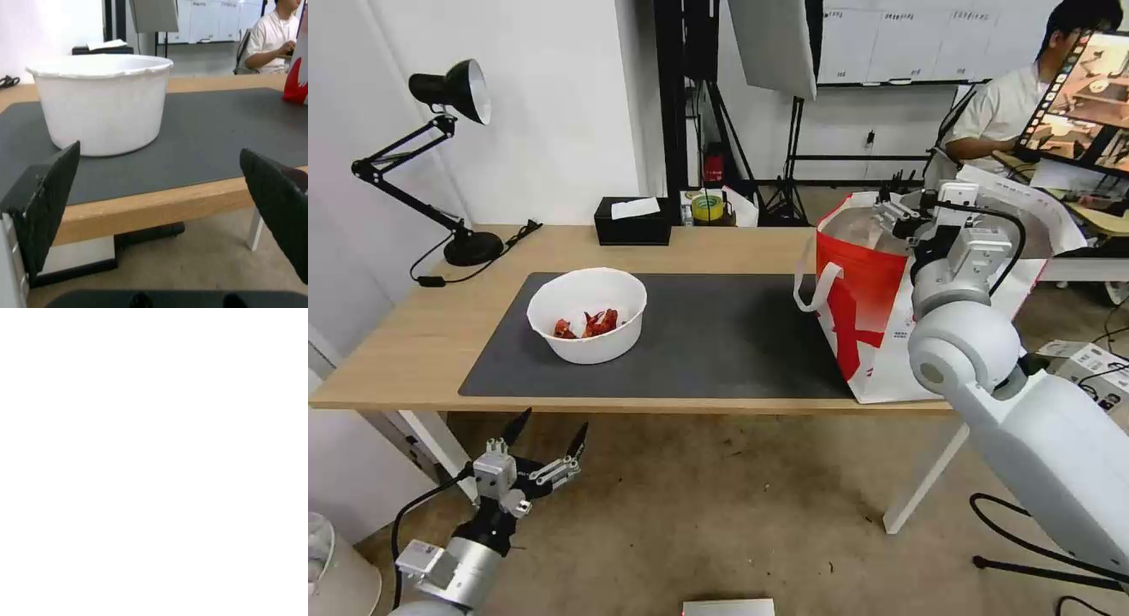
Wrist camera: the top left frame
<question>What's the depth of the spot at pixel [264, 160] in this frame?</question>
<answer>Depth: 11.0 centimetres.</answer>
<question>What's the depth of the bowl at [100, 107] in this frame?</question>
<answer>Depth: 27.2 centimetres.</answer>
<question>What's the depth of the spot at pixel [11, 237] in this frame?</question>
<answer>Depth: 7.1 centimetres.</answer>
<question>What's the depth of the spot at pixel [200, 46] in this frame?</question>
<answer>Depth: 313.7 centimetres.</answer>
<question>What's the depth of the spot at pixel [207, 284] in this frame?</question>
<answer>Depth: 106.9 centimetres.</answer>
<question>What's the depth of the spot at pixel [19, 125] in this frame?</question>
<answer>Depth: 39.4 centimetres.</answer>
